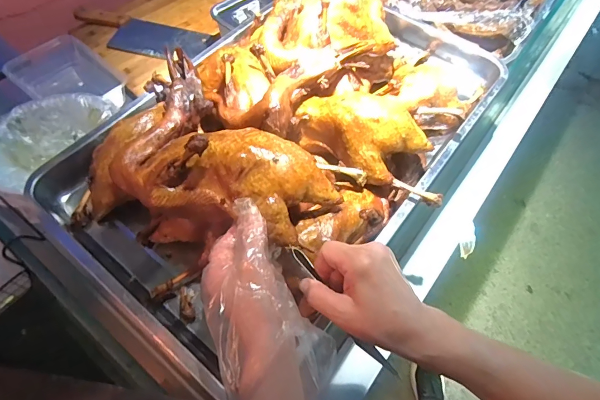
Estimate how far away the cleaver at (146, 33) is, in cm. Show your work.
Endpoints: (73, 11), (212, 43)
True size ≈ 29.5 cm
Size in the image = sqrt((212 - 73)^2 + (43 - 11)^2) = 143 px
Focal length ≈ 380 px
Depth = focal length * true size / size in the image = 380 * 29.5 / 143 = 78.4 cm
